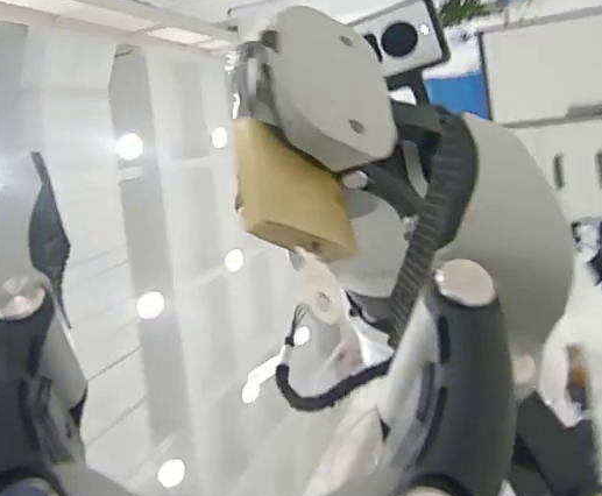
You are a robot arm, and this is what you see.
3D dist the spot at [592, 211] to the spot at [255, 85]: 218.4 centimetres.
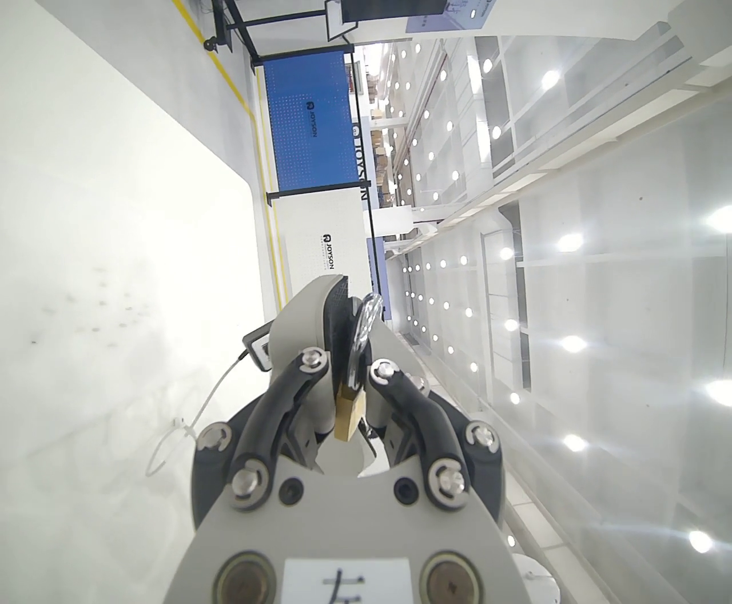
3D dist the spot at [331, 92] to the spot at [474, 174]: 514.4 centimetres.
